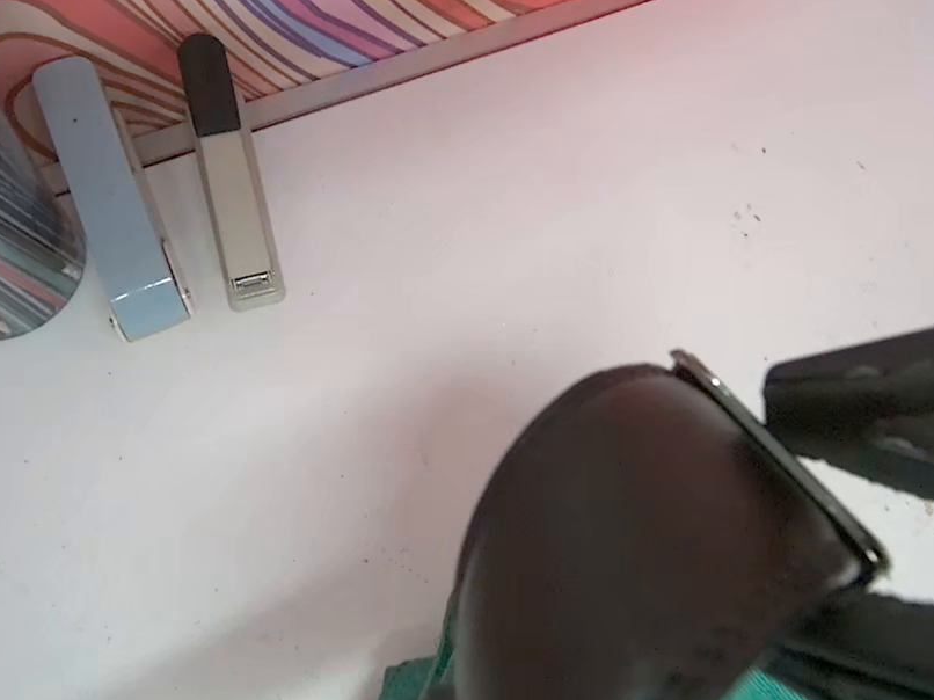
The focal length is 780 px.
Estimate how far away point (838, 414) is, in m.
0.106
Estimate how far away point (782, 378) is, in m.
0.119
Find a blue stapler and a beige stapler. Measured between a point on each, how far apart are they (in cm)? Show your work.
Blue stapler: at (108, 198), depth: about 41.5 cm
Beige stapler: at (230, 198), depth: about 44.0 cm
Difference across the image: about 5.7 cm
Depth difference = 44.0 - 41.5 = 2.5 cm
Total distance = sqrt(difference across the image^2 + depth difference^2) = sqrt(5.7^2 + 2.5^2) = 6.2 cm
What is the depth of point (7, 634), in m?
0.373
